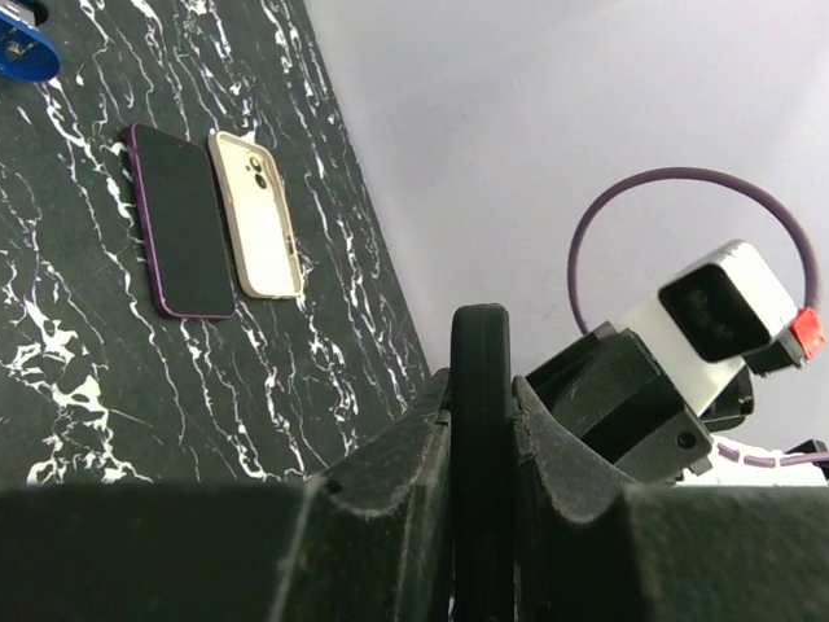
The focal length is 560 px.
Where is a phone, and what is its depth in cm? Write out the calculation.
Pixel: (170, 162)
Endpoints: (165, 132), (198, 317)
Size in pixels = sqrt((198 - 165)**2 + (317 - 132)**2) = 188 px
Physical size ~ 14.8 cm
Distance from the camera = focal length * physical size / size in pixels = 560 * 14.8 / 188 = 44.1 cm
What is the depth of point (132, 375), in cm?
35.3
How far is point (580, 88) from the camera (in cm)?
73.0
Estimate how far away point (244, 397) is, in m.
0.44
